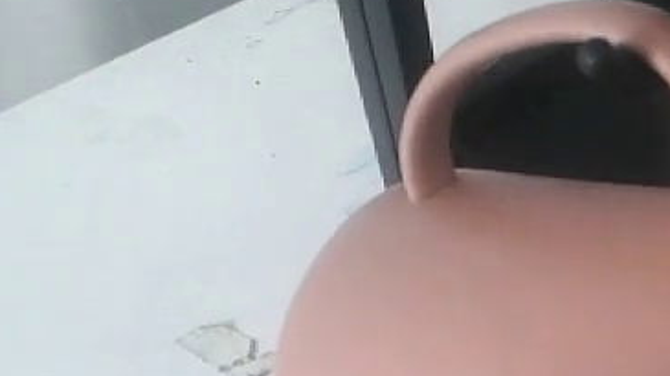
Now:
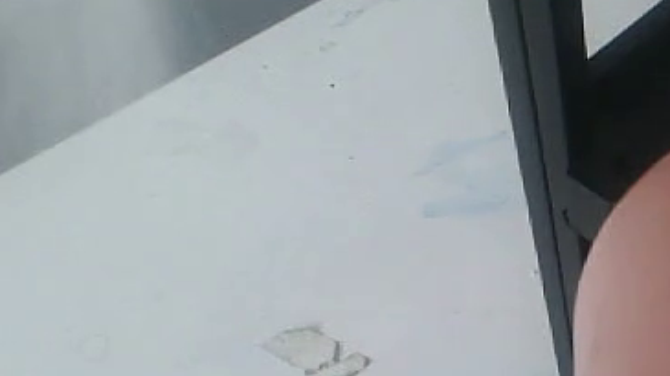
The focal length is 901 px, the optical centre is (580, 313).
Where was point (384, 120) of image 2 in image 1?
[310, 121]
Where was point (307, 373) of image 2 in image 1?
[221, 370]
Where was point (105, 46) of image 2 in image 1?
[26, 34]
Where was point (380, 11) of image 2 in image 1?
[311, 13]
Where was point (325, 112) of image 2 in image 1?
[251, 110]
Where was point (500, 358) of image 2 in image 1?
hidden
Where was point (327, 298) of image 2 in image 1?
[245, 295]
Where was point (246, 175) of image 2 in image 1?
[167, 169]
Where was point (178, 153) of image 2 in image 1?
[97, 144]
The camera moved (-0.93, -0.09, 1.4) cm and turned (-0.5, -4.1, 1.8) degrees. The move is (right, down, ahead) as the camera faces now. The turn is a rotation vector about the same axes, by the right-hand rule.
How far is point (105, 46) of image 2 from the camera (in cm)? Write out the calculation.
Match in image 1: (26, 34)
Lens distortion: too large to triangulate
Estimated depth: about 57.6 cm
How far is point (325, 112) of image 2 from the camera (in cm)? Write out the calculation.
Match in image 1: (251, 110)
Lens distortion: small
With the camera's turn undone = (251, 110) rotated by (0.5, 4.1, -1.8) degrees = (316, 116)
Shift in x = 316 - 325 = -9 px, too small to triangulate
Estimated depth: about 54.5 cm
